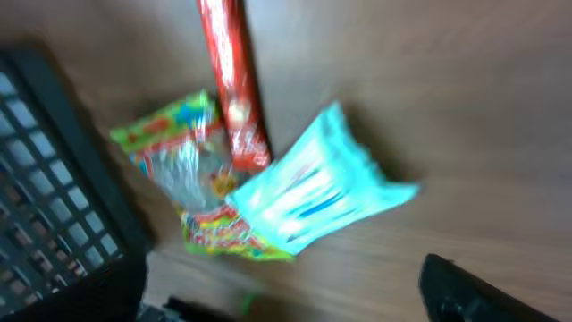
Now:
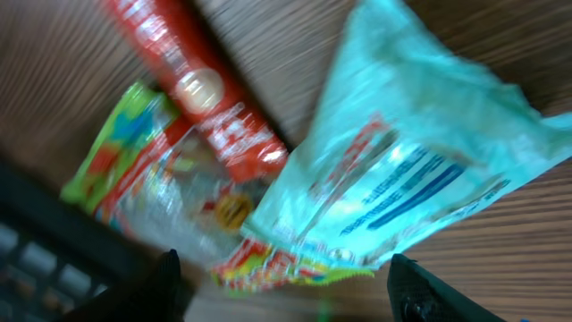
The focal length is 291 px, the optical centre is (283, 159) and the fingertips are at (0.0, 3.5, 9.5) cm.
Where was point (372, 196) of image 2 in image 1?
[305, 195]
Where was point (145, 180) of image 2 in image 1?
[183, 146]
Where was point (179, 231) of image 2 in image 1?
[186, 185]
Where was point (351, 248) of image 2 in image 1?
[286, 227]
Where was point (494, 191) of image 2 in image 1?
[354, 213]
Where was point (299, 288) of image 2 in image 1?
[240, 261]
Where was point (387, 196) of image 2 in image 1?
[311, 198]
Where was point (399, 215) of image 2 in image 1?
[315, 212]
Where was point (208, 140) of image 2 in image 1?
[231, 139]
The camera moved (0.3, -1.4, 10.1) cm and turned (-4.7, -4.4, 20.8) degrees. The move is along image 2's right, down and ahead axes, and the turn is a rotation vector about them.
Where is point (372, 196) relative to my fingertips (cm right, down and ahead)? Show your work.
Same point in image 1: (305, 195)
Lens distortion: small
Corrected for the turn = (305, 195) rotated by (4.7, 4.4, -20.8) degrees = (334, 157)
Shift in y = 157 - 196 = -39 px
Pixels from centre = 157 - 159 = -2 px
Depth = (focal length * move down - pixels from centre * move ahead) / shift = (291 * (-1.4) - (-2) * 10.1) / (-39) = (-407.4 - (-20.2)) / (-39) = -387.2 / (-39) = 9.9 cm
Right of the camera = (x - centre x) * depth / focal length = (372 - 283) * 9.9 / 291 = 3.0 cm
Down from the camera = (y - centre y) * depth / focal length = (196 - 159) * 9.9 / 291 = 1.3 cm
From the fingertips = (right, down, depth) - fingertips = (3.0, 1.3, 9.9) - (0.0, 3.5, 9.5) = (3.0, -2.2, 0.4) cm
Would closing now pinch that exact spot? no
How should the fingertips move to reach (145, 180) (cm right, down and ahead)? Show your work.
Same point in image 1: (183, 146)
Lens distortion: small
Corrected for the turn = (183, 146) rotated by (4.7, 4.4, -20.8) degrees = (204, 155)
Shift in x = 204 - 145 = 59 px
Pixels from centre = 204 - 283 = -79 px
Depth = (focal length * move right - pixels from centre * move ahead) / shift = (291 * 0.3 - (-79) * 10.1) / 59 = (87.3 - (-797.9)) / 59 = 885.2 / 59 = 15.0 cm
Right of the camera = (x - centre x) * depth / focal length = (145 - 283) * 15.0 / 291 = -7.1 cm
Down from the camera = (y - centre y) * depth / focal length = (180 - 159) * 15.0 / 291 = 1.1 cm
From the fingertips = (right, down, depth) - fingertips = (-7.1, 1.1, 15.0) - (0.0, 3.5, 9.5) = (-7.1, -2.4, 5.5) cm
Would closing now pinch that exact spot? no
